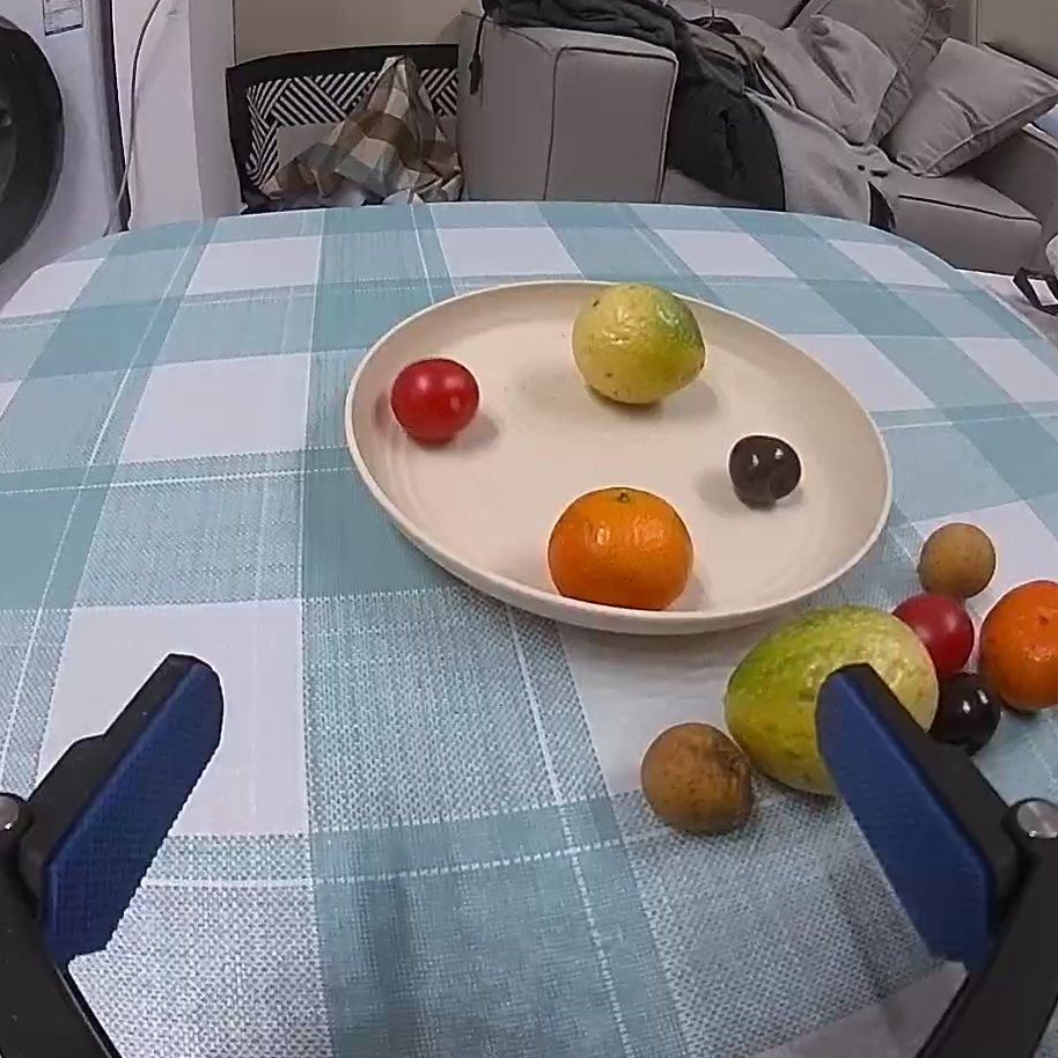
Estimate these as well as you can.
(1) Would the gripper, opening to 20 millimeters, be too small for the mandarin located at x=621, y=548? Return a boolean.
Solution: True
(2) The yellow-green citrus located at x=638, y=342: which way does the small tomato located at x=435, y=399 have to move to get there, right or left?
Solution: Right
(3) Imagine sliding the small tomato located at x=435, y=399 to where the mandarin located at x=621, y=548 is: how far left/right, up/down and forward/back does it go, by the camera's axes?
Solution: Right 55 millimeters, down 43 millimeters and back 62 millimeters
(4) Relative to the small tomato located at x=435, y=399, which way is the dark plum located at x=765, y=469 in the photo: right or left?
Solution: Right
